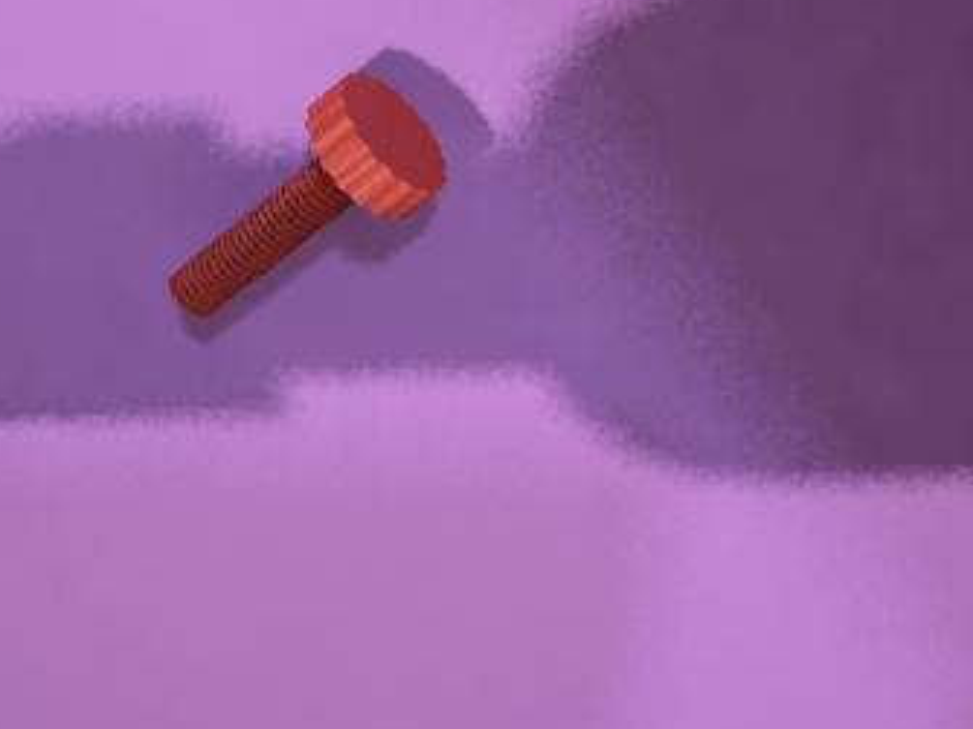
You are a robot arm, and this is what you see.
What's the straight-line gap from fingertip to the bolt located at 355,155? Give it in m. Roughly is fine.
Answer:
About 0.02 metres from the bolt located at 355,155.
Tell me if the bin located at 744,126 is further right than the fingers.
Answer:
yes
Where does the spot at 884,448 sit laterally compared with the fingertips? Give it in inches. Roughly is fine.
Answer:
My estimate is 1 inch right.
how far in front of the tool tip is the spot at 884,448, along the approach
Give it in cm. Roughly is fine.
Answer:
1 centimetre or so.
